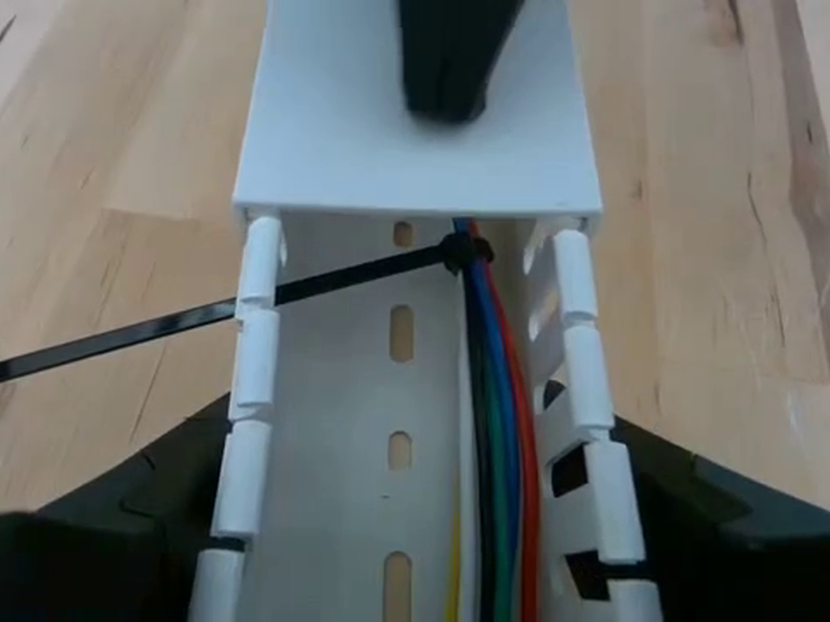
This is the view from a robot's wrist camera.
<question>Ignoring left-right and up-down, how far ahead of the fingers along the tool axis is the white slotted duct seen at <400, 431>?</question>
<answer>0.3 in.</answer>
